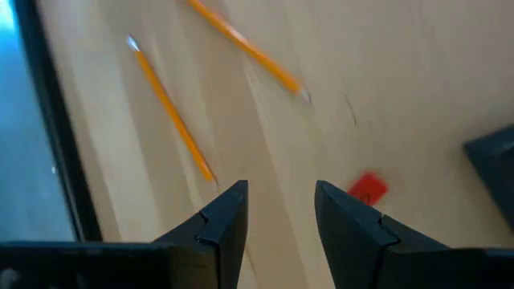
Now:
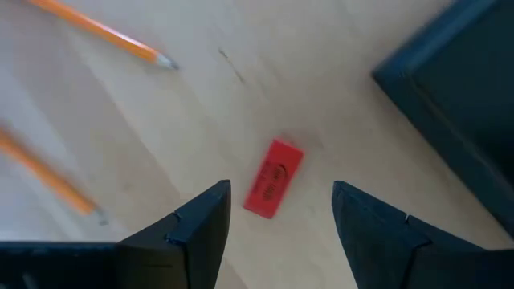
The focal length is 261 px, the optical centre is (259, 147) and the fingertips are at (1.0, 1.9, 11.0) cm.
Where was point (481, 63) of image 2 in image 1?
out of view
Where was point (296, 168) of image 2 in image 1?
[378, 198]
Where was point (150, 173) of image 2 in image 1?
[263, 166]
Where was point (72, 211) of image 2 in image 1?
[199, 176]
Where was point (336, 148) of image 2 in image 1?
[416, 193]
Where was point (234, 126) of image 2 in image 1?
[339, 154]
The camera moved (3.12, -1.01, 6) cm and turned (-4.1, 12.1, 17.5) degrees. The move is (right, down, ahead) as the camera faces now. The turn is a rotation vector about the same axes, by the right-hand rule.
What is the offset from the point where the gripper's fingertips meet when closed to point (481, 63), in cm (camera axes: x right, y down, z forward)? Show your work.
Same point in image 1: out of view, so can't triangulate
Estimated depth ≈ 9.7 cm
Right of the camera ≈ 8.4 cm
Down from the camera ≈ -3.2 cm
Offset = (right, down, depth) - fingertips = (8.4, -3.2, 9.7) - (1.0, 1.9, 11.0) = (7.4, -5.1, -1.3) cm
Between the fingers? no
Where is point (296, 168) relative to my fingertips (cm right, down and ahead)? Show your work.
Same point in image 1: (378, 198)
Lens distortion: small
With the camera's turn undone = (378, 198) rotated by (4.1, -12.1, -17.5) degrees = (323, 149)
Disparity in x = 323 - 296 = 27 px
Pixels from centre = 323 - 259 = 64 px
Depth = (focal length × move right - pixels from centre × move ahead) / disparity = (261 × 3.12 - 64 × 6) / 27 = (814.32 - 384) / 27 = 430.32 / 27 = 15.9 cm
Right of the camera = (x - centre x) × depth / focal length = (296 - 259) × 15.9 / 261 = 2.3 cm
Down from the camera = (y - centre y) × depth / focal length = (168 - 147) × 15.9 / 261 = 1.3 cm
Offset = (right, down, depth) - fingertips = (2.3, 1.3, 15.9) - (1.0, 1.9, 11.0) = (1.3, -0.6, 4.9) cm
Between the fingers? no
